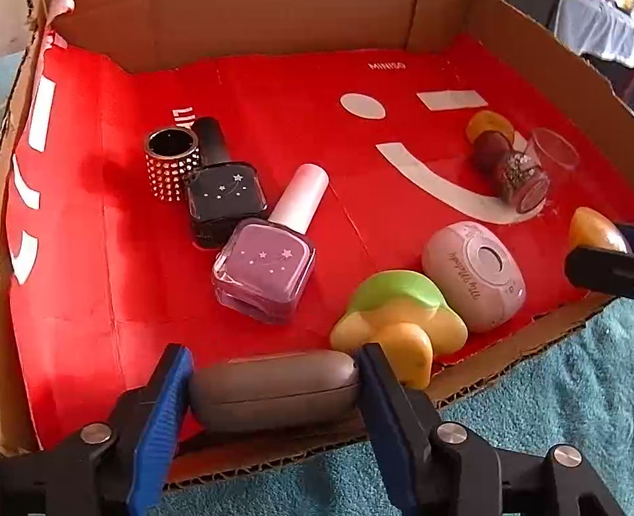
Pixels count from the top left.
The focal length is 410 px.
Prompt: which of the flat brown case near 274,398 and the green-yellow toy near 397,316 does the camera see from farther away
Answer in a sentence.
Response: The green-yellow toy sits farther back.

Prompt: Which one is farther, camera-wise: the pink nail polish near 268,259 or the glitter bottle near 516,164? Tell me briefly.
Response: Looks like the glitter bottle.

Prompt: From the camera's viewpoint, is the ball near 596,228 closer in than the spot at pixel 309,479?
Response: Nope

Prompt: Next, the distance between the pink nail polish near 268,259 and the flat brown case near 274,398. Tell me briefly.
Response: About 67 millimeters.

Prompt: distance the green-yellow toy near 397,316 and the glitter bottle near 516,164
Tell me briefly.
Response: 144 millimeters or so.

Prompt: Check if the spot at pixel 11,432 is closer to camera than the spot at pixel 237,464.
Response: Yep

Prompt: From the camera, how far is the spot at pixel 447,363? Tell me briefly.
Response: 152 millimeters from the camera.

Prompt: Is the spot at pixel 79,173 in excess of 90 millimeters from the lens?
Response: Yep

